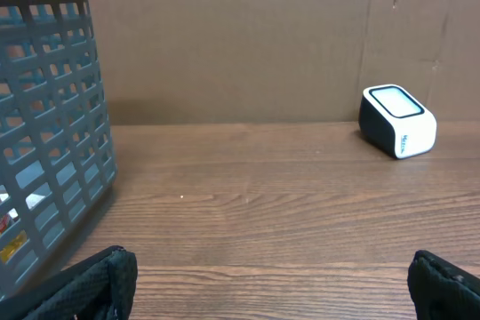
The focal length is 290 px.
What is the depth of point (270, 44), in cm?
55.7
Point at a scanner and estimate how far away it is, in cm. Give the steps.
Location: (399, 120)
Opposite edges: (362, 94), (427, 151)
Size in the image = √((427 − 362)² + (151 − 94)²) = 86 px
Actual size ≈ 14.6 cm
Distance = focal length × actual size / size in the image = 290 × 14.6 / 86 = 49.2 cm
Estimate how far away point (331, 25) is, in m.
0.535
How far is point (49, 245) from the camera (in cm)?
26.2
